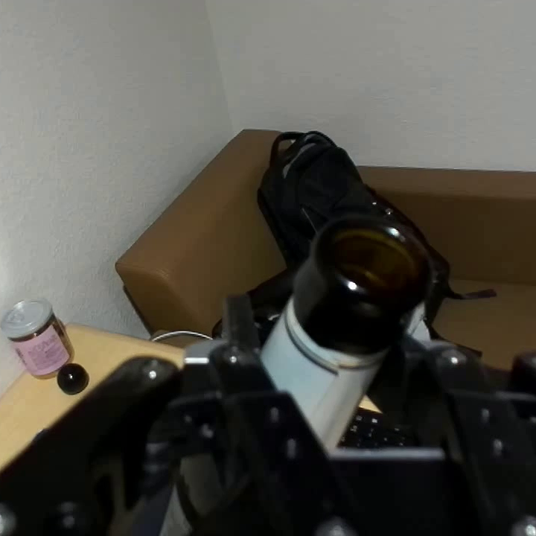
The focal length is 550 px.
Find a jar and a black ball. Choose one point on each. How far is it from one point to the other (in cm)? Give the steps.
Jar: at (31, 326), depth: about 87.5 cm
Black ball: at (71, 377), depth: about 88.2 cm
Difference in the image plane: about 10.3 cm
Depth difference = 88.2 - 87.5 = 0.7 cm
Distance = sqrt(difference in the image plane^2 + depth difference^2) = sqrt(10.3^2 + 0.7^2) = 10.3 cm
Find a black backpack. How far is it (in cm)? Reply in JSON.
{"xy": [313, 190], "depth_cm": 113.2}
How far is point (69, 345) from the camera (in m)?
0.95
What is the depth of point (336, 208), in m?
1.13
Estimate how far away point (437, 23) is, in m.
1.11
